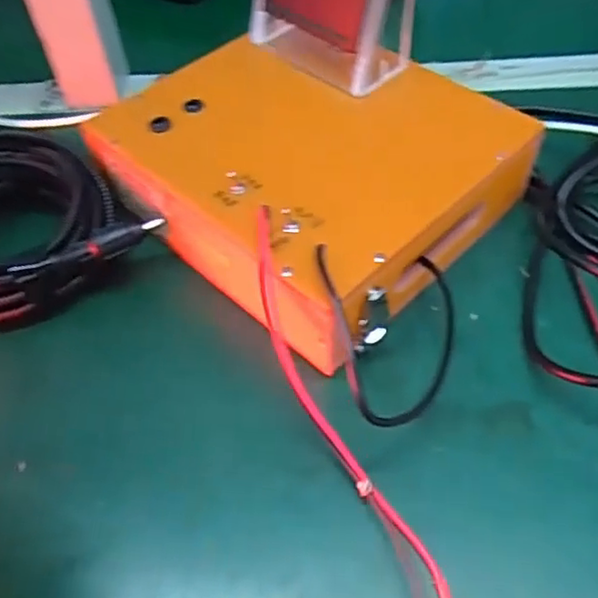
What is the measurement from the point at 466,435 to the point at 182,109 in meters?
0.242

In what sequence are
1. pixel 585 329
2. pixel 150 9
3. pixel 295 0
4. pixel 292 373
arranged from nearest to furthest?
1. pixel 292 373
2. pixel 585 329
3. pixel 295 0
4. pixel 150 9

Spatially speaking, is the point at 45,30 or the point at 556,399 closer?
the point at 556,399

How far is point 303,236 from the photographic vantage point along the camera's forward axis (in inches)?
12.11

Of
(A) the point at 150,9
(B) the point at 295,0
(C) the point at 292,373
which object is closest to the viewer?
(C) the point at 292,373

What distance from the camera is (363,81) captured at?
366 millimetres

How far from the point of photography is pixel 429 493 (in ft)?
0.998

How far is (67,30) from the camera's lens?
0.425 meters

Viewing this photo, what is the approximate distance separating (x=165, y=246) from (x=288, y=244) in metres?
0.104

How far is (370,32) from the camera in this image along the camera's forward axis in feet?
1.143

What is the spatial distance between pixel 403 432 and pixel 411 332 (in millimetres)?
55

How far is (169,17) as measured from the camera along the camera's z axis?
650 mm

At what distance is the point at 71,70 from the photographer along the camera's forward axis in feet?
1.477

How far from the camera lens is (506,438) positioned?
0.306m

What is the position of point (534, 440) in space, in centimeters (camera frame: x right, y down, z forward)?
(11.3, 6.8, 30.3)

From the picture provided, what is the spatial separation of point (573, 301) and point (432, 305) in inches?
2.99

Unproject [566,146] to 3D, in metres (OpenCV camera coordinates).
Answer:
(0.167, -0.095, 0.393)

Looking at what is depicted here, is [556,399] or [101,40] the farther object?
[101,40]

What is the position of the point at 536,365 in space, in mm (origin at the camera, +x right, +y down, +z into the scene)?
(122, 34, 323)

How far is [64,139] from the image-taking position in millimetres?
371

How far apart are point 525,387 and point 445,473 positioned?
2.32 inches

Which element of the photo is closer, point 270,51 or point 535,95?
point 270,51
